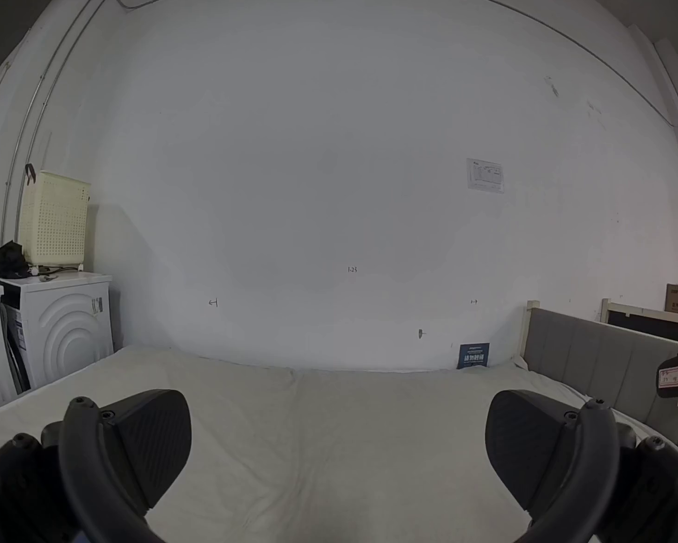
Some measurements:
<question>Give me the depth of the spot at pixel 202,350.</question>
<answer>Seen from the camera, the spot at pixel 202,350 lies at a depth of 1160 mm.</answer>
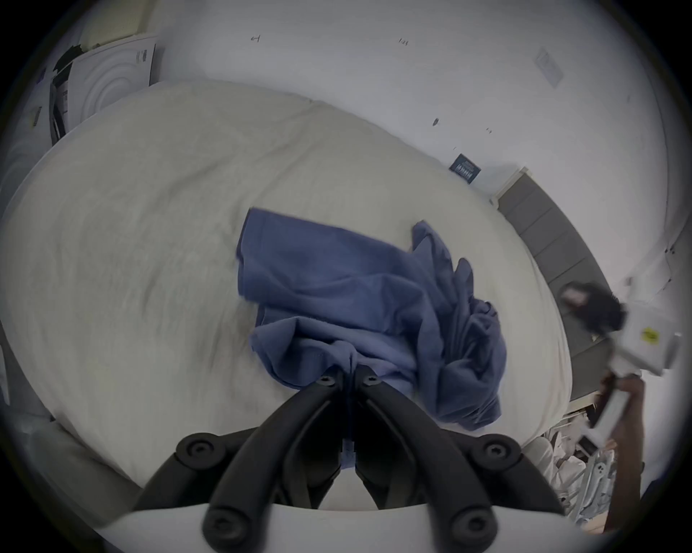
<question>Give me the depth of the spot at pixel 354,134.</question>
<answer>Seen from the camera, the spot at pixel 354,134 lies at a depth of 543 mm.</answer>
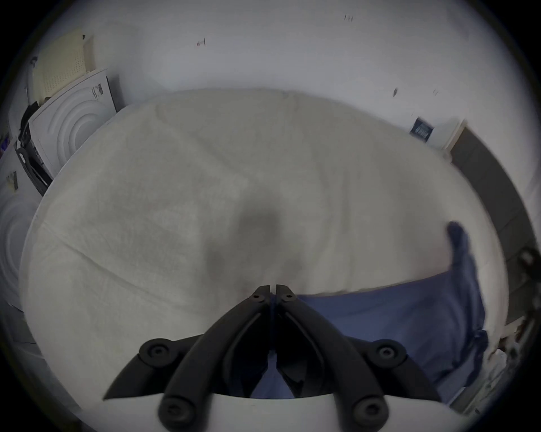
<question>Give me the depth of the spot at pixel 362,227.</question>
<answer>Seen from the camera, the spot at pixel 362,227 lies at a depth of 199 mm.</answer>
